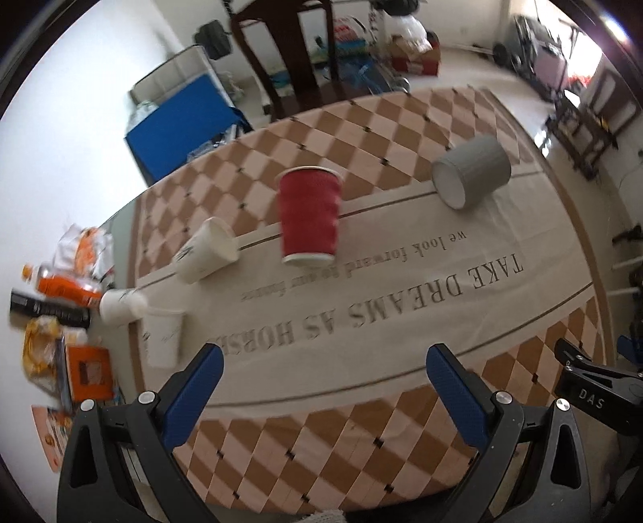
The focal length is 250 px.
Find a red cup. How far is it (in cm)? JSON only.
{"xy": [309, 191], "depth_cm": 27.8}
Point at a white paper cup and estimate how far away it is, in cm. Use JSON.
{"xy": [213, 248], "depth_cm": 29.8}
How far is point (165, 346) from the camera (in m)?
0.298
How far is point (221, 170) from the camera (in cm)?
41.8
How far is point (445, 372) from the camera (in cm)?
9.6
